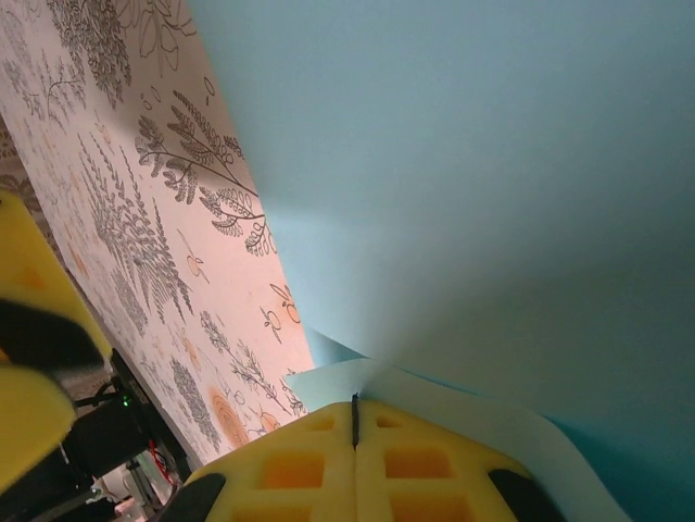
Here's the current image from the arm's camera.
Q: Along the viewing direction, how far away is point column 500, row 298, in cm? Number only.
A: 5.4
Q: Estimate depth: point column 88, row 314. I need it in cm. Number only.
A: 7.8
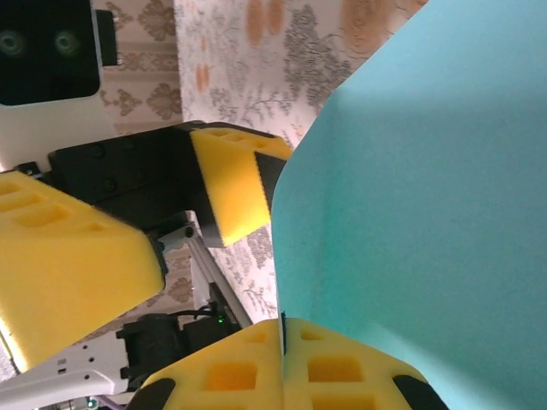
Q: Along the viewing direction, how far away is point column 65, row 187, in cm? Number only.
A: 14.0
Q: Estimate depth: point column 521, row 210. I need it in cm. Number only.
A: 11.3
